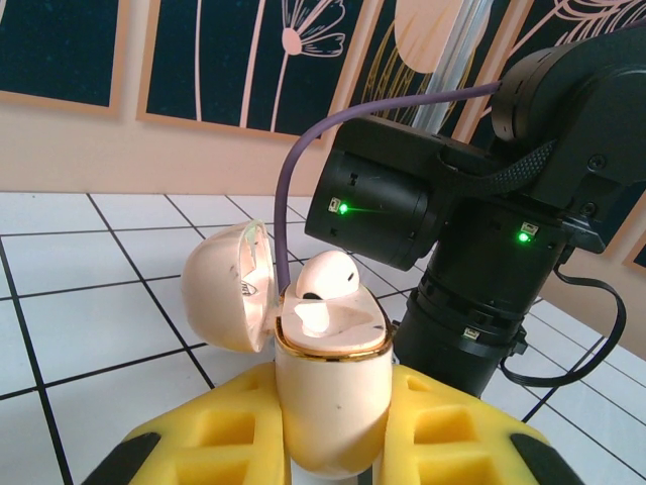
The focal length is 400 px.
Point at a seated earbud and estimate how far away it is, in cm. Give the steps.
Location: (328, 277)
Edge pixels: (300, 275), (358, 275)
Size in pixels = 358 − 300 = 58 px
Physical size ≈ 1.2 cm
Distance from the camera = focal length × physical size ÷ size in pixels = 400 × 1.2 ÷ 58 = 8.3 cm
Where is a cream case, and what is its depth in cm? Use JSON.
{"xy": [328, 323], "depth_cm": 7.4}
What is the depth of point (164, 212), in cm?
52.2
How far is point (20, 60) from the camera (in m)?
0.401
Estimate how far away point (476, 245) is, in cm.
19.2
